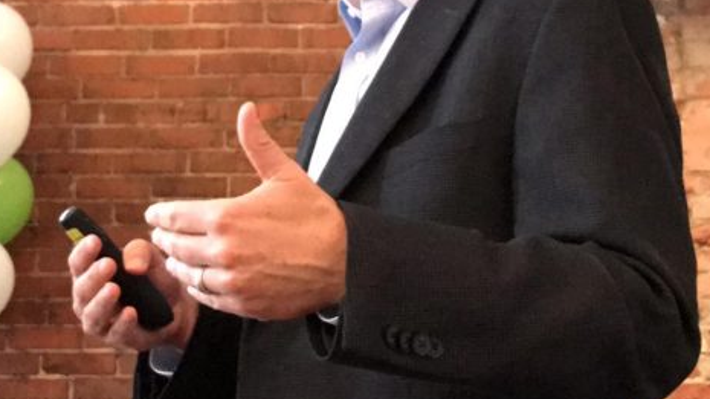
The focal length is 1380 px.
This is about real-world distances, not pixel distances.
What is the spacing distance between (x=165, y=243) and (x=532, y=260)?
0.88 ft

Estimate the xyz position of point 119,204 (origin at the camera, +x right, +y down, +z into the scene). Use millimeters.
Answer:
(-659, 11, 3901)

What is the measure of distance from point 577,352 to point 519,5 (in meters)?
0.35

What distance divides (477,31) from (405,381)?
32 centimetres

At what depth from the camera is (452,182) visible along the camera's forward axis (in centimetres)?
116

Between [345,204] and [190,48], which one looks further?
[190,48]

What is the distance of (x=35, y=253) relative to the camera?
153 inches

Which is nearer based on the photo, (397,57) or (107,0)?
(397,57)

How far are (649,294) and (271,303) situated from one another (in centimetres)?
30

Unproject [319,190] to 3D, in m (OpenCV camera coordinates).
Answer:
(-0.03, -0.01, 0.99)

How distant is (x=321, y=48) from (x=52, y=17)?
79 centimetres

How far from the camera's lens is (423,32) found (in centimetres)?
126

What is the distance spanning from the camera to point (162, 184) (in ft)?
12.8

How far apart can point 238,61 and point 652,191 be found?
2.91 metres

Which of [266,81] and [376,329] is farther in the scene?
[266,81]

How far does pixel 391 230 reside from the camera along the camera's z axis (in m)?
0.99

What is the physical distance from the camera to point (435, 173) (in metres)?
1.16

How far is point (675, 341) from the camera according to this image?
1.10 metres

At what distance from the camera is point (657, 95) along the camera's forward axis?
3.92 feet

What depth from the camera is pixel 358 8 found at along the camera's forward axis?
1.55 meters

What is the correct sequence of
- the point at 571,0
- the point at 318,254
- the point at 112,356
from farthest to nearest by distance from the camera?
the point at 112,356 > the point at 571,0 > the point at 318,254

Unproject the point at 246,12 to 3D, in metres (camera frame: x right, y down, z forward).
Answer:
(-0.31, -0.54, 3.96)

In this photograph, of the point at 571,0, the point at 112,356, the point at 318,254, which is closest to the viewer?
the point at 318,254
